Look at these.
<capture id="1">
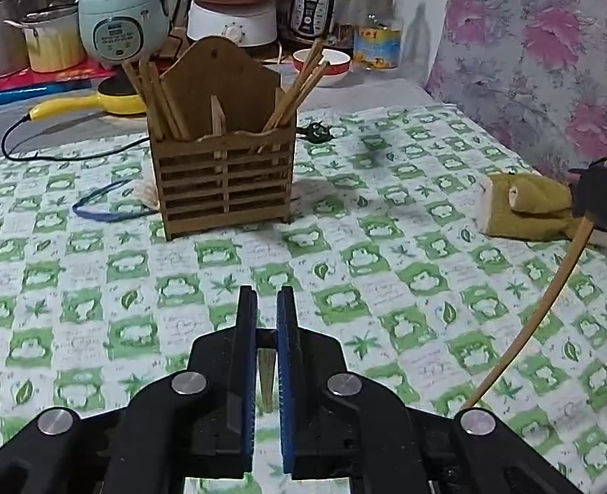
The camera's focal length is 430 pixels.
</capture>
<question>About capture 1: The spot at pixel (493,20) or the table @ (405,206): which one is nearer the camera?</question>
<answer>The table @ (405,206)</answer>
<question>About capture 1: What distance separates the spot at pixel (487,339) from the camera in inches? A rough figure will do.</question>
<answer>~14 in</answer>
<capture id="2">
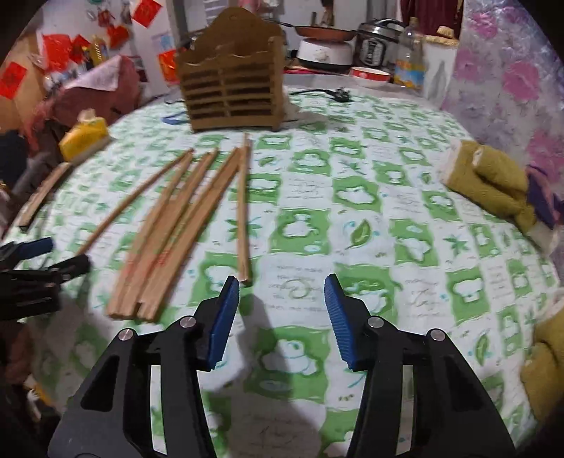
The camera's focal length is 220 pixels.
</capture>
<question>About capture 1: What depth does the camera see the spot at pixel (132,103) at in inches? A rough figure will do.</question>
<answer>~27 in</answer>
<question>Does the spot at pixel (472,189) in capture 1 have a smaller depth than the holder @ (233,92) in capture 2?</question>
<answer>Nope</answer>
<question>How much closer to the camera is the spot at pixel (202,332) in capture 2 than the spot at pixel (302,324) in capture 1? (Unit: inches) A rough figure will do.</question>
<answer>12 in</answer>
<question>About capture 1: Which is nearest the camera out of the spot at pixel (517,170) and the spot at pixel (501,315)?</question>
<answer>The spot at pixel (501,315)</answer>
